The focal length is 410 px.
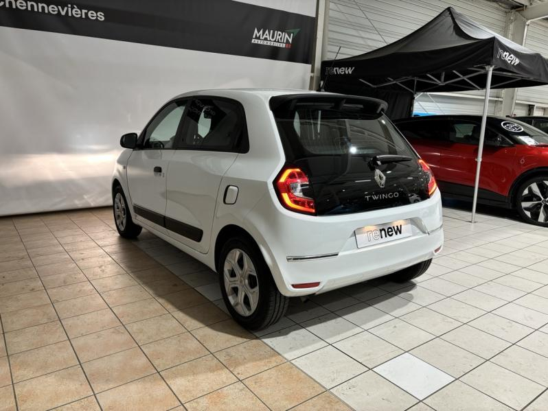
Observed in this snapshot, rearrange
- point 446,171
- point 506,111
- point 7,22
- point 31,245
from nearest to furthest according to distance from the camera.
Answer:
point 31,245 < point 7,22 < point 446,171 < point 506,111

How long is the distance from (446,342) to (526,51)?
475 centimetres

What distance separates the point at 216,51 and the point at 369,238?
534cm

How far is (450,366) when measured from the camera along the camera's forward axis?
2246 mm

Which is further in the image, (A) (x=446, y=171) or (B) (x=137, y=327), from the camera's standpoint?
(A) (x=446, y=171)

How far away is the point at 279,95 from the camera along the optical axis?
2.53 m

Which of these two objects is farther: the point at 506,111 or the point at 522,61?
the point at 506,111

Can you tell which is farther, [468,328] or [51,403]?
[468,328]

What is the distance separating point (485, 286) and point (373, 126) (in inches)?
67.0

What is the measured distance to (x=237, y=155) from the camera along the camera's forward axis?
2.57m

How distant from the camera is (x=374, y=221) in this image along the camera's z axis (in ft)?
7.91

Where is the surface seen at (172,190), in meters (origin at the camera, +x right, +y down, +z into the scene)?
(-0.77, -0.11, 3.15)

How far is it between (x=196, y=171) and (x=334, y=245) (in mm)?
1143

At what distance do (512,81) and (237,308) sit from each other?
6.50 meters

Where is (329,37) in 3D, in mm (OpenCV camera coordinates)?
(1156, -3475, 8562)

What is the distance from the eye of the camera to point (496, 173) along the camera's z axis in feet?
18.8

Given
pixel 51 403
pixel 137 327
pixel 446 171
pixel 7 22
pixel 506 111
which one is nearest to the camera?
pixel 51 403

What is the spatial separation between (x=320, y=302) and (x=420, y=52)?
4080mm

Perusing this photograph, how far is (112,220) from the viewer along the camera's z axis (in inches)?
214

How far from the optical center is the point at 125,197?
4184 millimetres

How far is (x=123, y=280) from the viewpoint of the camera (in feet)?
11.1

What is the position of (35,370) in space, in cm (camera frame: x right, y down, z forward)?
(-125, 86, 217)

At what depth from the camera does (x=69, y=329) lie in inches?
102
